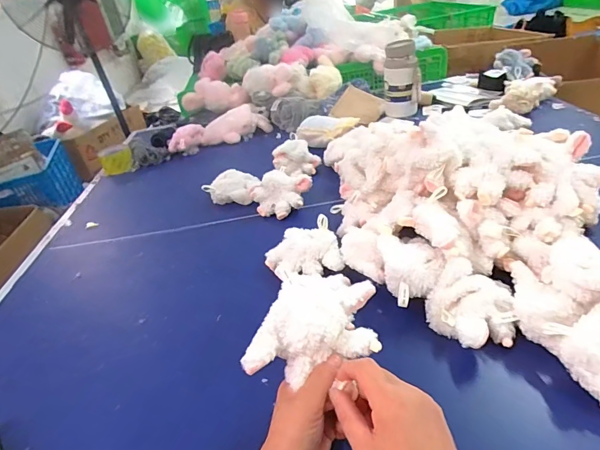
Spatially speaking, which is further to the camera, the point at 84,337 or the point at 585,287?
the point at 84,337

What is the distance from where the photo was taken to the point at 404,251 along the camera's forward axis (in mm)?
539

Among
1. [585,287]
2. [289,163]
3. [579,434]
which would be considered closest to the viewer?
[579,434]

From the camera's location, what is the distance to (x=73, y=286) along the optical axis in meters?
0.687

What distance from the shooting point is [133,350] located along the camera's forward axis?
551 millimetres

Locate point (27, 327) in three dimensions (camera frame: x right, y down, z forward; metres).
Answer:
(-0.415, 0.156, 0.598)

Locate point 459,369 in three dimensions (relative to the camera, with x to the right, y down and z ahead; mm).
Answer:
(188, 170, 454)

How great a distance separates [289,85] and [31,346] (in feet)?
3.229

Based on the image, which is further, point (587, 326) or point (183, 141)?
point (183, 141)

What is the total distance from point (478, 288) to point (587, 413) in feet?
0.529

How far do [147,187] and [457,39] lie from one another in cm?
193.8

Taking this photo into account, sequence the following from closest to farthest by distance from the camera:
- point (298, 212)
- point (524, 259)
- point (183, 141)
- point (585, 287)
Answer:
point (585, 287) < point (524, 259) < point (298, 212) < point (183, 141)

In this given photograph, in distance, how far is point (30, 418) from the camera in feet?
1.598

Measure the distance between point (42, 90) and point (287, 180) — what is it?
2.294 metres

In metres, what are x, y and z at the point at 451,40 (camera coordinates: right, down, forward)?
(0.844, -1.023, 2.138)

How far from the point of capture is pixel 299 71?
4.080ft

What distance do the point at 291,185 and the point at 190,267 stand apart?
10.12 inches

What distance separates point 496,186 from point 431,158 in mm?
98

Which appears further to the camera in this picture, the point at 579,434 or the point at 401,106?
the point at 401,106

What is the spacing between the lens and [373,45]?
132.0 centimetres

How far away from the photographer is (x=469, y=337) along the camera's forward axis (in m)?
0.446

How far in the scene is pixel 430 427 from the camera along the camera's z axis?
0.306 m

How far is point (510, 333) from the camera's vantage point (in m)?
0.460
